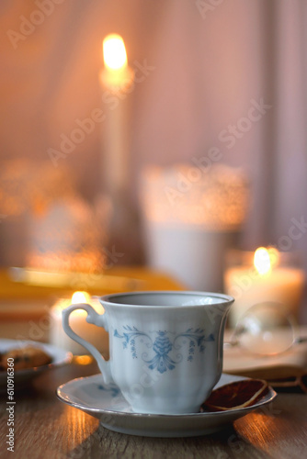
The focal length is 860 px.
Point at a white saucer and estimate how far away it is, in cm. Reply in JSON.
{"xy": [147, 423], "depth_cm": 54.0}
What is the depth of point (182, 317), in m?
0.558
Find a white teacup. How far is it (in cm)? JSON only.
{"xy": [160, 346], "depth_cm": 56.0}
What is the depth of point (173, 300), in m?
0.615
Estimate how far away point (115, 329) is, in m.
0.580
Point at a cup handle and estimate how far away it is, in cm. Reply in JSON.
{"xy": [85, 343], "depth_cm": 59.9}
